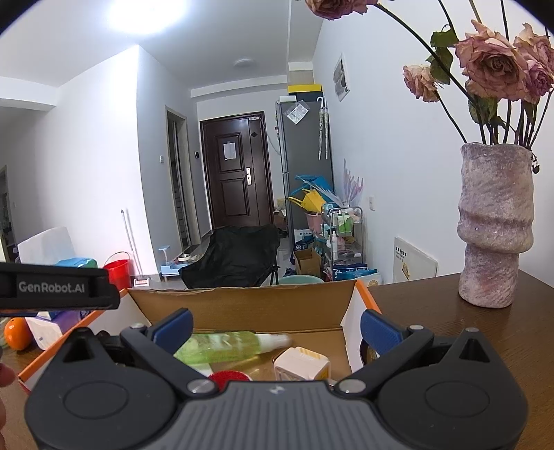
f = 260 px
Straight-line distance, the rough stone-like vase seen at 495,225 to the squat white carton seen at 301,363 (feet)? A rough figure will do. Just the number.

1

